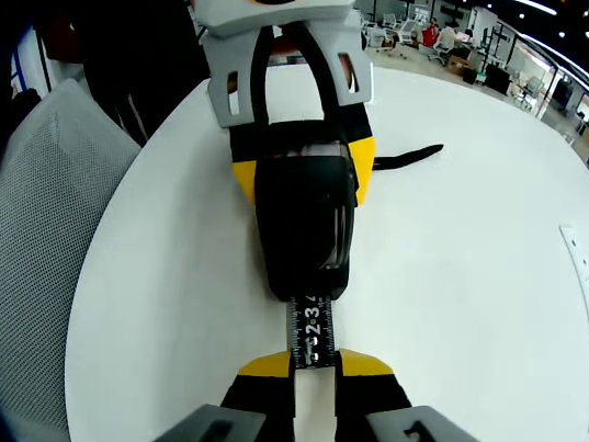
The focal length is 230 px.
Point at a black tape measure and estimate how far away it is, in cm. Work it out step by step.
Position in the image: (309, 315)
Edge pixels: (288, 333), (333, 330)
Size in pixels = √((333 - 288)² + (333 - 330)²) = 45 px
True size ≈ 2.3 cm
Distance = focal length · true size / size in pixels = 230 · 2.3 / 45 = 11.8 cm
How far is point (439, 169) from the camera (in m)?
0.210
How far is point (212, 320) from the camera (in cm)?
13.3
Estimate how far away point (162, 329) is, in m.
0.127
